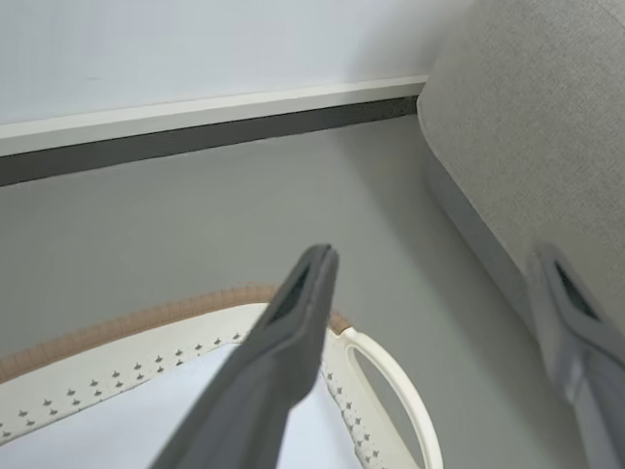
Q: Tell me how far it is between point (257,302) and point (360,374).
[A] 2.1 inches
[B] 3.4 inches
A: [B] 3.4 inches
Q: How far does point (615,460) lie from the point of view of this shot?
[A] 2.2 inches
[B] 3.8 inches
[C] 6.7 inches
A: [A] 2.2 inches
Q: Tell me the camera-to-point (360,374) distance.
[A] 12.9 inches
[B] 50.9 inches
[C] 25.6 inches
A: [A] 12.9 inches
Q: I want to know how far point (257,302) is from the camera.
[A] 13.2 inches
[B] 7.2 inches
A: [A] 13.2 inches
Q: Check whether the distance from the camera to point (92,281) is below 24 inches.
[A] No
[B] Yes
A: [B] Yes
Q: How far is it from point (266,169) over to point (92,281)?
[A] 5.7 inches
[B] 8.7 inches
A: [B] 8.7 inches
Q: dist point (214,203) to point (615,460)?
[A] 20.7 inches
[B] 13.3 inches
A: [A] 20.7 inches
